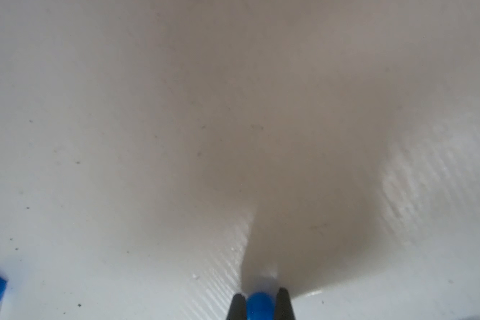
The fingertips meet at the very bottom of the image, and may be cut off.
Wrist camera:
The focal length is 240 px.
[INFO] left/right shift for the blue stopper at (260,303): right: 0.2cm
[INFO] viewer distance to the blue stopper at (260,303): 10.0cm
